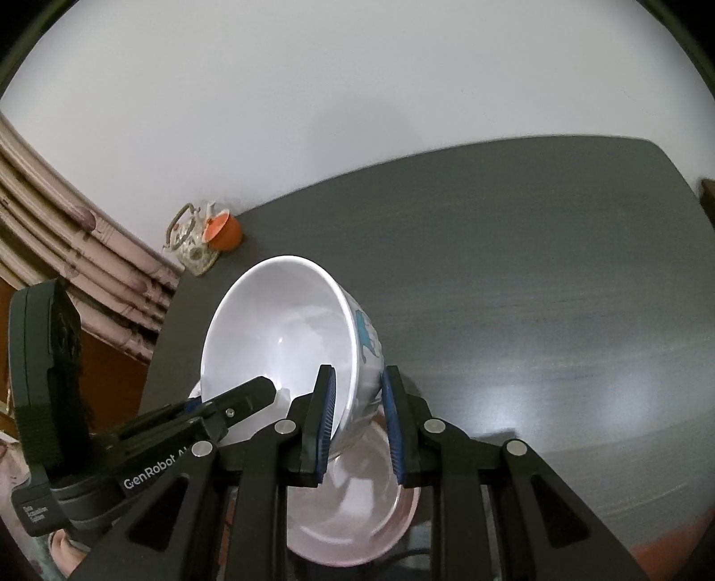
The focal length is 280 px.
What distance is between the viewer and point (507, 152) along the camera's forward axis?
0.323 meters

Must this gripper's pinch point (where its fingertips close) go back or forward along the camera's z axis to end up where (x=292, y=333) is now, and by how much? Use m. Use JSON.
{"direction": "forward", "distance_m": 0.055}

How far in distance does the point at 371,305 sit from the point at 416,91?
0.325 metres

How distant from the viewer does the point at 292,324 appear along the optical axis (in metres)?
0.183

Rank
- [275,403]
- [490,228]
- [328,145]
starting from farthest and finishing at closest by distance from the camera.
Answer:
1. [328,145]
2. [490,228]
3. [275,403]

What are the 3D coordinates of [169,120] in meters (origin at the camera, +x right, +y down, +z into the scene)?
(-0.380, -0.368, 0.367)

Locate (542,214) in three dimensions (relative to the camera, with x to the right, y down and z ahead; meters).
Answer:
(0.218, -0.104, 0.257)

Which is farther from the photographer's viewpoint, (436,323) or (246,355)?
(436,323)

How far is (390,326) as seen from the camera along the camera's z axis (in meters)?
0.288

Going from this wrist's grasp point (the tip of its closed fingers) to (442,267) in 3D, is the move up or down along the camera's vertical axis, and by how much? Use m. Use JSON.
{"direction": "up", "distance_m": 0.074}

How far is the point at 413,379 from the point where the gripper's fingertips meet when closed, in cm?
13.7

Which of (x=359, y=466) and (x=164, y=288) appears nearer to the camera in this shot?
(x=359, y=466)

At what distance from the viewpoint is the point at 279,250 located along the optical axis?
1.484 ft

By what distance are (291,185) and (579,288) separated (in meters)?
0.524

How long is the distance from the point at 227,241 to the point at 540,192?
537mm

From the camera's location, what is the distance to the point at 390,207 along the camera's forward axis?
376 millimetres

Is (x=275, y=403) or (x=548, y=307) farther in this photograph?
(x=548, y=307)

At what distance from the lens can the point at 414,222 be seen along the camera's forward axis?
1.121 ft

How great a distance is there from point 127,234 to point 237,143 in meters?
0.712

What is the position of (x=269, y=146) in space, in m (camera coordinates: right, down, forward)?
(-0.162, -0.289, 0.433)

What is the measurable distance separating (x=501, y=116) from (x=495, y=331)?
1.123 feet

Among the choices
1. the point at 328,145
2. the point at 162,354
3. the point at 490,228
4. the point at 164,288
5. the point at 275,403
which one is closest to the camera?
the point at 275,403

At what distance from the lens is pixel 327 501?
0.212m

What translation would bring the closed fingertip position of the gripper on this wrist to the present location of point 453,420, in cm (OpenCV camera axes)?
(8.3, 6.6, 8.4)

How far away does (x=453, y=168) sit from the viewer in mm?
356

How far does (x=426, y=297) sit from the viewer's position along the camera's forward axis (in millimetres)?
285

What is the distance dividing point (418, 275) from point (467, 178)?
171 mm
